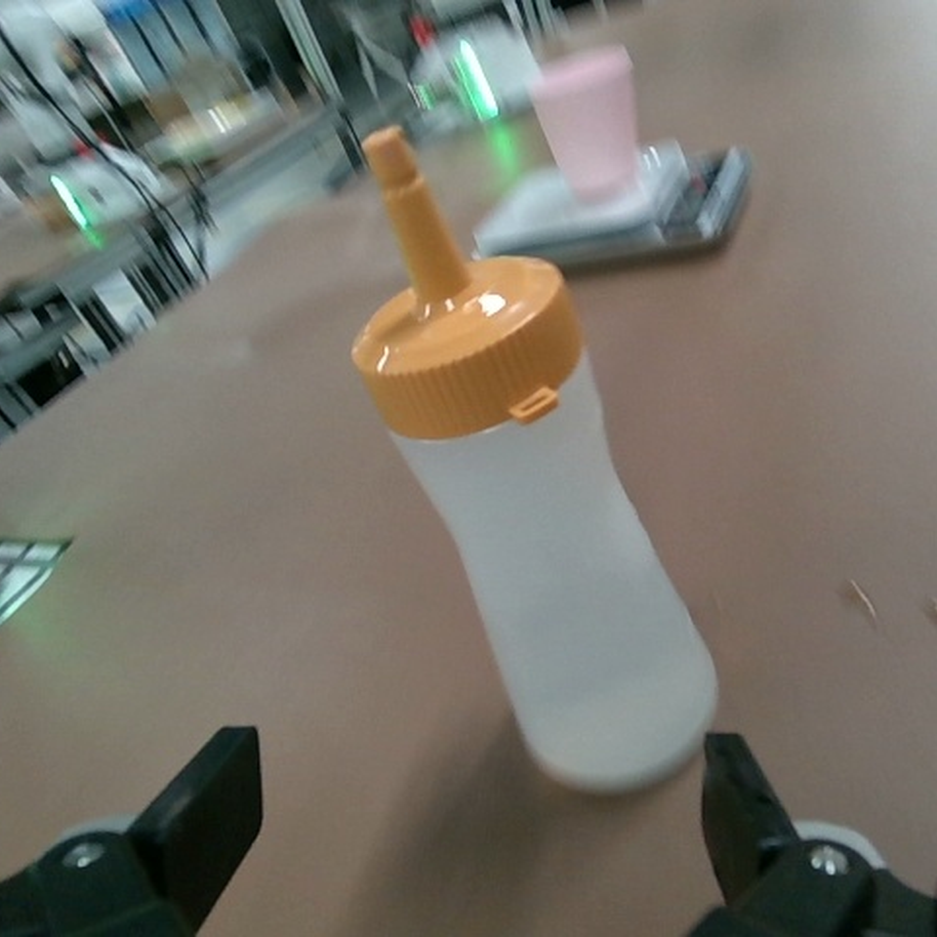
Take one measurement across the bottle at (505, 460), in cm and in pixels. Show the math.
Actual size ≈ 4.8 cm
Edges: (428, 496), (604, 416)
Size in the image = √((604 - 428)² + (496 - 416)²) = 193 px
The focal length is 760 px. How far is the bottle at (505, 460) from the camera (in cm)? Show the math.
Depth = focal length · actual size / size in the image = 760 · 4.8 / 193 = 18.9 cm
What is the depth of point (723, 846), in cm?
13.1
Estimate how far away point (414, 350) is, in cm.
16.1
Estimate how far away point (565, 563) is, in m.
0.19
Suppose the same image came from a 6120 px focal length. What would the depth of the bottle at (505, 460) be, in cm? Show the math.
Depth = focal length · actual size / size in the image = 6120 · 4.8 / 193 = 152.2 cm
